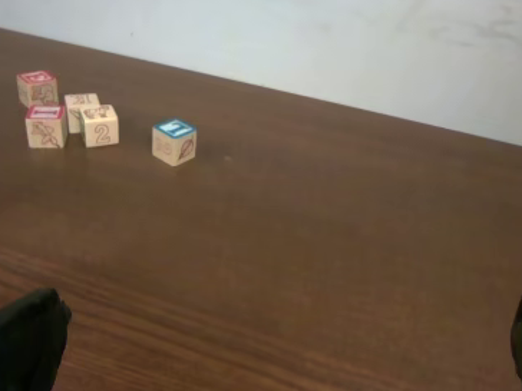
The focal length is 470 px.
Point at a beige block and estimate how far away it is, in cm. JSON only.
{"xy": [174, 135], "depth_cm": 43.4}
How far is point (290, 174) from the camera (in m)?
0.464
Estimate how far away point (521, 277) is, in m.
0.380
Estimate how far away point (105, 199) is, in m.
0.384
